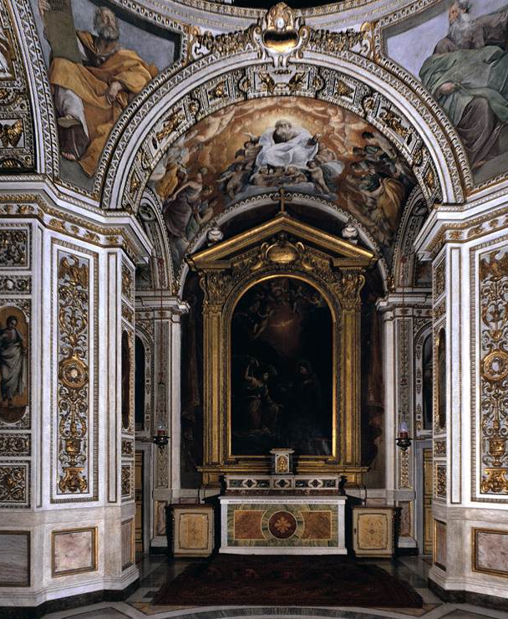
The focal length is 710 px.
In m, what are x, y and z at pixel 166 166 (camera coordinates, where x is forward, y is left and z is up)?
(13.30, 1.63, 2.68)

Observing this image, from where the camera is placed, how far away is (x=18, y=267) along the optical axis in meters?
9.87

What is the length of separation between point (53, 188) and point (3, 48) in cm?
190

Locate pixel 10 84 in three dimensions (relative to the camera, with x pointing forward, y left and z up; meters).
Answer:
(9.65, 3.29, 3.04)

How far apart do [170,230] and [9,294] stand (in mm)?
6036

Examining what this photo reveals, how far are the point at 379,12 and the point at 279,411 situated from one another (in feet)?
28.7

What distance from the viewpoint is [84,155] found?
35.1 feet

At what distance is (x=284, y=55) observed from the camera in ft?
36.5

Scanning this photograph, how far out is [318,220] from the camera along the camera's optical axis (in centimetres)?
1675

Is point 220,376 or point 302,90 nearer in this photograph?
point 302,90

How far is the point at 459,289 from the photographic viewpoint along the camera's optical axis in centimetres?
1061

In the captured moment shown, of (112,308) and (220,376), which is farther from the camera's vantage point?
(220,376)

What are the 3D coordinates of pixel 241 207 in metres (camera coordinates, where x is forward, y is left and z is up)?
(16.57, 0.28, 2.39)

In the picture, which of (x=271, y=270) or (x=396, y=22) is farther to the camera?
(x=271, y=270)

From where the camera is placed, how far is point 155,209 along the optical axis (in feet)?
47.7

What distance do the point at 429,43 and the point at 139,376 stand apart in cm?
954

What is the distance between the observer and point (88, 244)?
1076 centimetres

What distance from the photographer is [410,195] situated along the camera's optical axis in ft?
47.7

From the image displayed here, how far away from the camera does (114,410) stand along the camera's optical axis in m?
10.8

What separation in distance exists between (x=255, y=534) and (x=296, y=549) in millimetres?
876

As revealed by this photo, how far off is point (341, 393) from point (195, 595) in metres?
6.32

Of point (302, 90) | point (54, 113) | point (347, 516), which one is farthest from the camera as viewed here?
point (347, 516)

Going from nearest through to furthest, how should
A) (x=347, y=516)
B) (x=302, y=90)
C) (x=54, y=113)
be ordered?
(x=54, y=113), (x=302, y=90), (x=347, y=516)
